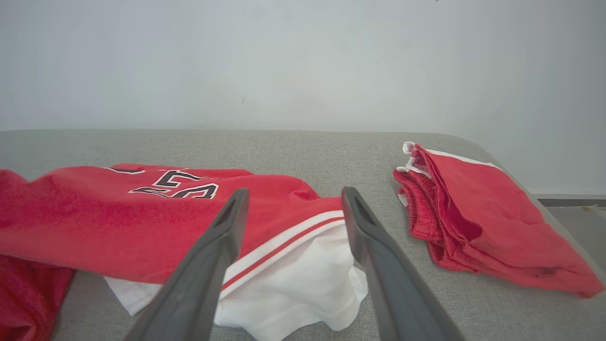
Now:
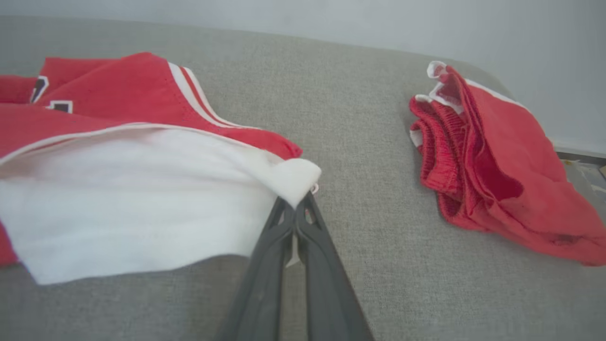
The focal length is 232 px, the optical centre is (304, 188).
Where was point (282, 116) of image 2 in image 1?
hidden
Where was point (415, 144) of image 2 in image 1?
[404, 204]
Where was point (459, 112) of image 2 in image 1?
[430, 177]
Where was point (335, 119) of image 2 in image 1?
[336, 190]
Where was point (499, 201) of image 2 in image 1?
[469, 242]
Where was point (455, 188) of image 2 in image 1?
[437, 236]
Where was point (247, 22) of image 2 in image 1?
[266, 122]
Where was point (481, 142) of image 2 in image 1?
[447, 198]
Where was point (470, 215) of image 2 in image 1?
[452, 256]
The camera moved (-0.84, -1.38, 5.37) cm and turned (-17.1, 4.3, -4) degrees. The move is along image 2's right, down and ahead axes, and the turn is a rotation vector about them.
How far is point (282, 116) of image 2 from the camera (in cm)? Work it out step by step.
In image 1: hidden, so can't triangulate
Estimated depth: about 21.5 cm
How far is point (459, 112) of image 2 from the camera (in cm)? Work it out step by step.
In image 1: (430, 177)
Lens distortion: small
With the camera's turn undone = (430, 177) rotated by (17.1, -4.3, 4) degrees = (417, 115)
Disparity in x = 417 - 459 = -42 px
Pixels from centre = 417 - 304 = 113 px
Depth = (focal length * move right - pixels from centre * move ahead) / disparity = (232 * (-0.84) - 113 * 5.37) / (-42) = (-194.88 - 606.81) / (-42) = -801.69 / (-42) = 19.1 cm
